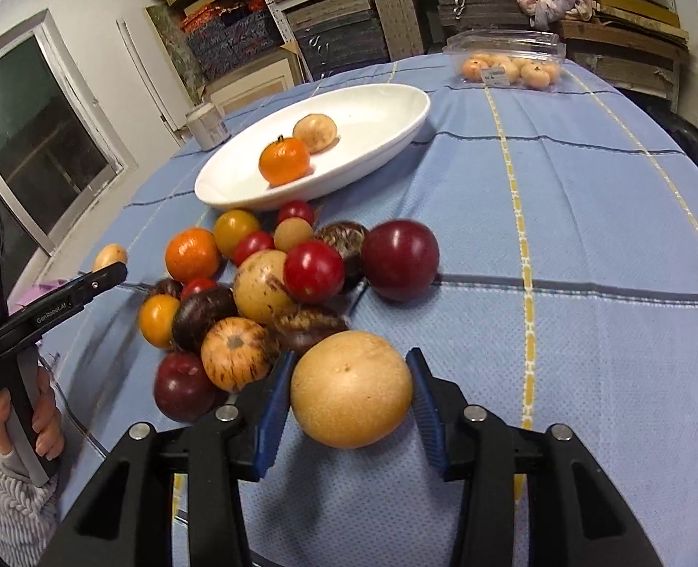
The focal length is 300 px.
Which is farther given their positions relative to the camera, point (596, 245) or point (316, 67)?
point (316, 67)

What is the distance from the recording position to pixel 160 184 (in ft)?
1.549

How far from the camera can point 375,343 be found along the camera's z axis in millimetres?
108

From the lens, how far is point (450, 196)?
0.198 metres

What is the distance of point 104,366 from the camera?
0.694 ft

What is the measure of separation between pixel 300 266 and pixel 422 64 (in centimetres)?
53.8

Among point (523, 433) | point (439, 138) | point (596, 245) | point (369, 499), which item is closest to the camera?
point (523, 433)

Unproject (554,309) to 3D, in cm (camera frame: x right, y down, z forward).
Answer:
(10.3, 1.3, 12.5)

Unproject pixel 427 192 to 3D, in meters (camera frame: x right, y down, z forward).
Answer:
(0.057, -0.066, 0.206)

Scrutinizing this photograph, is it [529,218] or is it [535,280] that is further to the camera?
[529,218]

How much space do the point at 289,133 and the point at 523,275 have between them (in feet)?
1.105

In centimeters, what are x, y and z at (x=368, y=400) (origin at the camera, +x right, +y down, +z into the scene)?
(0.6, 3.8, 9.3)

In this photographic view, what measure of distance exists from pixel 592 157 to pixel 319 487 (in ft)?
0.997

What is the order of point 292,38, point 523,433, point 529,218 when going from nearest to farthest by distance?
point 523,433 → point 529,218 → point 292,38

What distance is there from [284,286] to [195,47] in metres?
1.876

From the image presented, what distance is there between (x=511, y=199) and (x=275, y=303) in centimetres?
16.7

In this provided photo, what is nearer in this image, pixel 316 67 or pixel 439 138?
pixel 439 138

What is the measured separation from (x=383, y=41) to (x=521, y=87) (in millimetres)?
1075

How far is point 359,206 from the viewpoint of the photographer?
0.732ft

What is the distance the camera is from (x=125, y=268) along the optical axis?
20.4 cm

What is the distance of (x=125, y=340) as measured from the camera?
22.3cm

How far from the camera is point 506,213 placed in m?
0.173

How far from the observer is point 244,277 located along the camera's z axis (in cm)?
16.1
